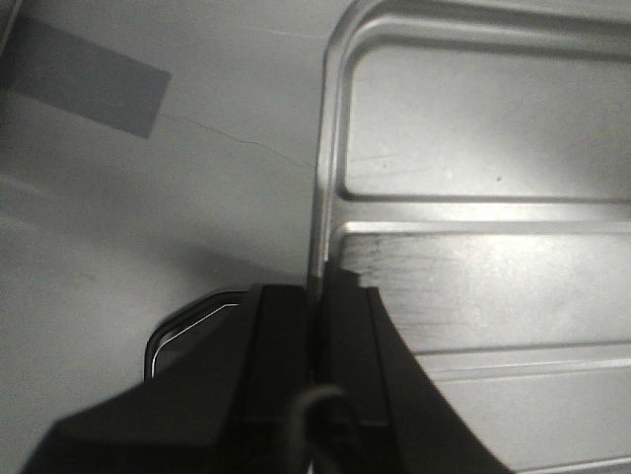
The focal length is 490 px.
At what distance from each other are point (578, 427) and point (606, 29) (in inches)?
5.15

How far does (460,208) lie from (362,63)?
0.053m

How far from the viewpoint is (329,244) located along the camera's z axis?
0.137 meters

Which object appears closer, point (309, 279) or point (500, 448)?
point (309, 279)

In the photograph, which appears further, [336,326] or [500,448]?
[500,448]

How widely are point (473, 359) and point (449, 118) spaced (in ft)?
0.254

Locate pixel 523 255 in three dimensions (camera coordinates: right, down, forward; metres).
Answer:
(0.071, 0.013, 0.158)

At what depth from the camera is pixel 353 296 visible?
108 millimetres

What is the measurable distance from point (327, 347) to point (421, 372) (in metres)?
0.018

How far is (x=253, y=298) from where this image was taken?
0.358 ft

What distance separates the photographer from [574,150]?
15.4cm

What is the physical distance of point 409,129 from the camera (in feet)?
0.473

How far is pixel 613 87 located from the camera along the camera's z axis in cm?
15.5

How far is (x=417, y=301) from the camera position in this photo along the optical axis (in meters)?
0.152

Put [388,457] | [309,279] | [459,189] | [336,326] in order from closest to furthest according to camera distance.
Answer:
[388,457] → [336,326] → [309,279] → [459,189]

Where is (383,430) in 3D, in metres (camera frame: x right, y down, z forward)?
(0.011, 0.030, 0.069)

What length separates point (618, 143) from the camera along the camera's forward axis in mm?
156
